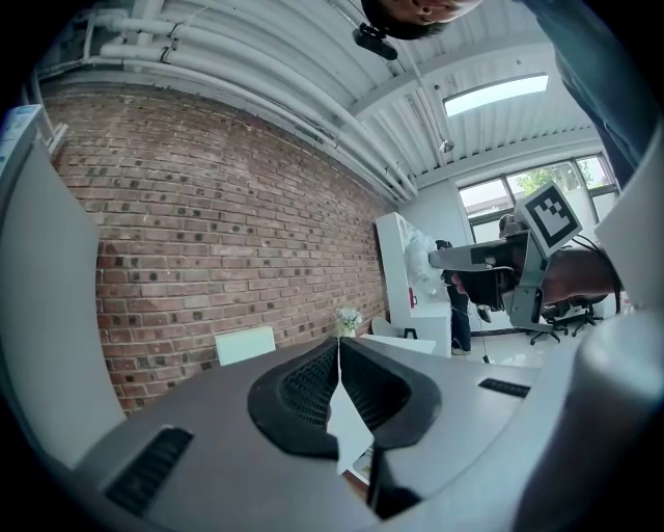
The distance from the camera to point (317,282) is 1.07 m.
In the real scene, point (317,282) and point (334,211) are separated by 0.65 m, point to point.
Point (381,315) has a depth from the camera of 1.63 m.
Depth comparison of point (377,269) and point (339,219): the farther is point (377,269).
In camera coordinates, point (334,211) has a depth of 1.33 m.
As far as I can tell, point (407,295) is 1.51 m from the camera.
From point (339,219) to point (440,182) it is 2.24 m.
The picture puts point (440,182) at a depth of 2.23 m.
